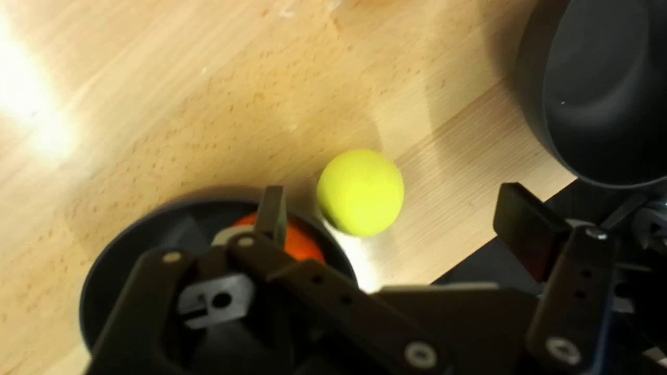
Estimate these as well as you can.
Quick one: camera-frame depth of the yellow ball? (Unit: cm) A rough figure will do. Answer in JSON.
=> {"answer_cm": 24}
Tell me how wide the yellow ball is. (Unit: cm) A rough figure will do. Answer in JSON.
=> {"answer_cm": 6}
